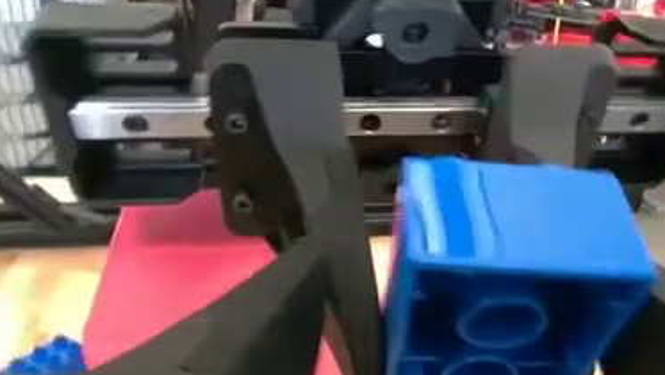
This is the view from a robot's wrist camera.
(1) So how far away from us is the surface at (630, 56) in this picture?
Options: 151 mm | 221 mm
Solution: 151 mm
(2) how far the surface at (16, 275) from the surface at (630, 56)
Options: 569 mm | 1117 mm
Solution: 569 mm
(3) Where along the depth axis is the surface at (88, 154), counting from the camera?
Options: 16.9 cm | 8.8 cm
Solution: 16.9 cm
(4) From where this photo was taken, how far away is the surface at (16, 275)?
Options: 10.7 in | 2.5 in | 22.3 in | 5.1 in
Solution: 22.3 in
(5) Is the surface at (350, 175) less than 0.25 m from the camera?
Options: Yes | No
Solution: Yes
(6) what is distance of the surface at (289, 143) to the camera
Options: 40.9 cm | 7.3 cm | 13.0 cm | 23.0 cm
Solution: 13.0 cm
